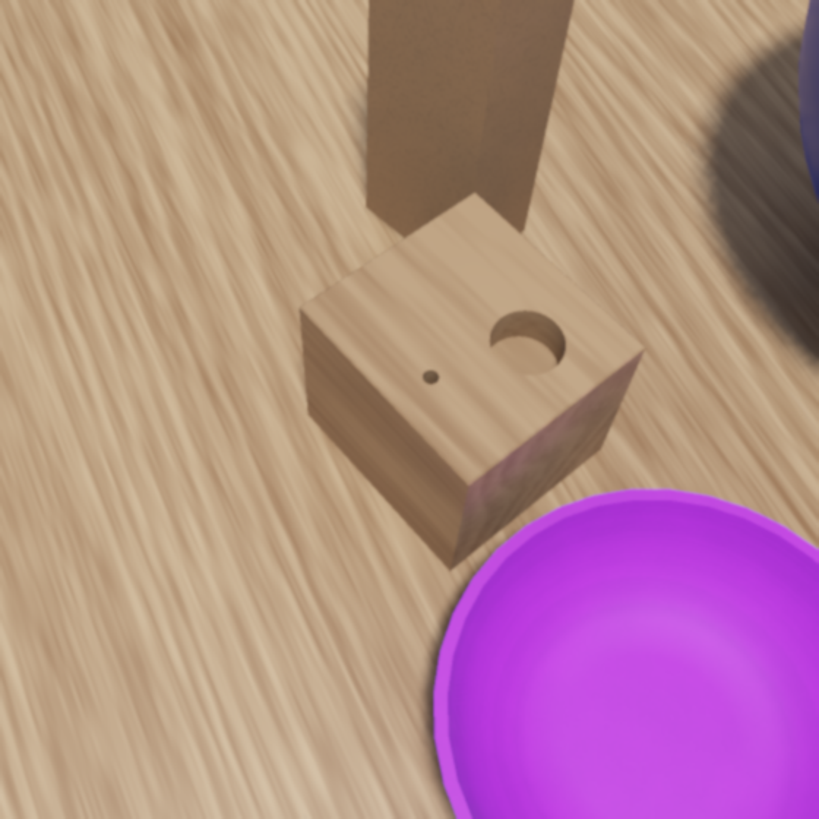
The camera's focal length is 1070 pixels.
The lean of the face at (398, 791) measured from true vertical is 90°.
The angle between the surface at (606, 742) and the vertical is 90°.
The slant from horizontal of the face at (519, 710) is 28°.
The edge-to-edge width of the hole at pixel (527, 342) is 2 cm.
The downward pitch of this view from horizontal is 61°.
